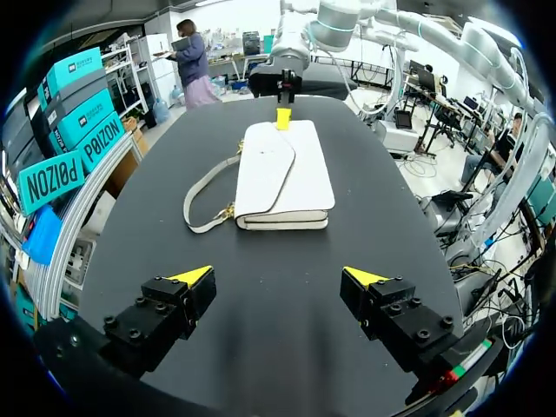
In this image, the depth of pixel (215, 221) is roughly 28.5 cm.
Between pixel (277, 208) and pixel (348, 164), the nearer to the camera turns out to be pixel (277, 208).
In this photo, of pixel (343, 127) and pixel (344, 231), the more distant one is pixel (343, 127).
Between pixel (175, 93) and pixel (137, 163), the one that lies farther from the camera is pixel (175, 93).
